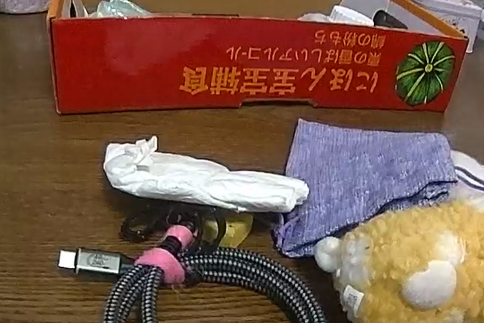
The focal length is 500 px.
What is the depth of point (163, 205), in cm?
24.2
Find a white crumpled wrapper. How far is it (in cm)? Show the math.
Pixel: (197, 177)
Edges: (103, 160), (309, 191)
Apparent size = √((309 − 103)² + (191 − 160)²) = 208 px
Real size ≈ 10.2 cm
Distance from the camera = focal length × real size / apparent size = 500 × 10.2 / 208 = 24.5 cm
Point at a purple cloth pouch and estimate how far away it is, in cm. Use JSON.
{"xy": [366, 177], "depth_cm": 24.4}
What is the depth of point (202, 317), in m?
0.207
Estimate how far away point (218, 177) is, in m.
0.242
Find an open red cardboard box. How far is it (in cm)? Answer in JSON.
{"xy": [246, 70], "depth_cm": 33.6}
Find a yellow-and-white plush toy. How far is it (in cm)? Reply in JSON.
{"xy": [446, 275], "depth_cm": 16.3}
